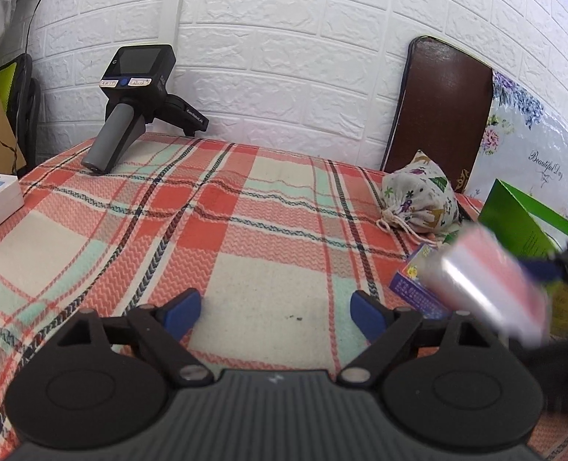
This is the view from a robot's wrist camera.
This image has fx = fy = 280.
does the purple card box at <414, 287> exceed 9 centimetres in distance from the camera Yes
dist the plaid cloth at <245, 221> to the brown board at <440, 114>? 37.7 centimetres
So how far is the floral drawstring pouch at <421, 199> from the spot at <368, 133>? 22.4 centimetres
